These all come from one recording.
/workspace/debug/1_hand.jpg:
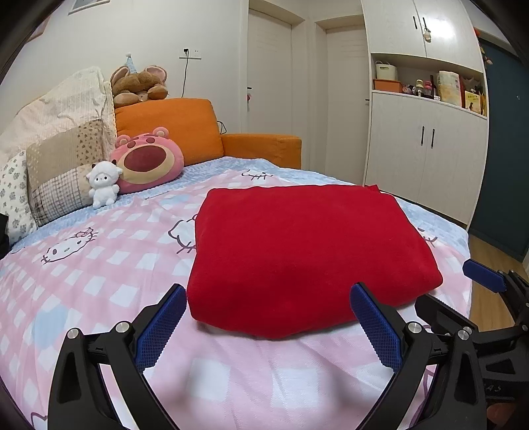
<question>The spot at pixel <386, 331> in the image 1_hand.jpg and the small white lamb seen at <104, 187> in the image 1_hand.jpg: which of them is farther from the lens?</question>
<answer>It's the small white lamb seen at <104, 187> in the image 1_hand.jpg.</answer>
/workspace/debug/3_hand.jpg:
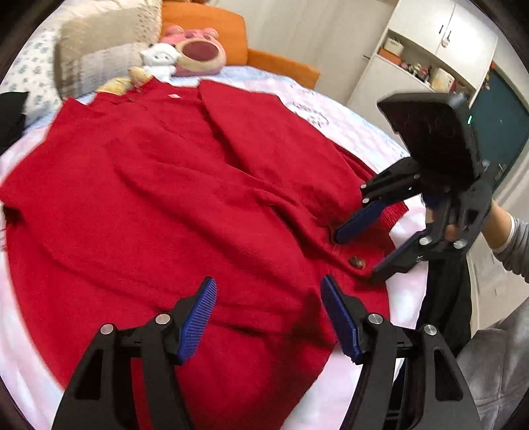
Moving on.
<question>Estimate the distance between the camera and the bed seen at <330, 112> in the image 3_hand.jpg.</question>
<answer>The camera is 58.6 centimetres from the bed seen at <330, 112> in the image 3_hand.jpg.</answer>
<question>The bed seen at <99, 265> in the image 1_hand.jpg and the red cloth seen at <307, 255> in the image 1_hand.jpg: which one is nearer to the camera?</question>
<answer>The closer one is the red cloth.</answer>
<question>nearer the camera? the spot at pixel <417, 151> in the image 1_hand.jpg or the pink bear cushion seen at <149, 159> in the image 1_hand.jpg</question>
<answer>The pink bear cushion seen at <149, 159> in the image 1_hand.jpg sits closer.</answer>
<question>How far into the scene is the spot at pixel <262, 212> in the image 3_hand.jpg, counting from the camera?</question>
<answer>The camera is 19.0 centimetres from the spot at pixel <262, 212> in the image 3_hand.jpg.</answer>
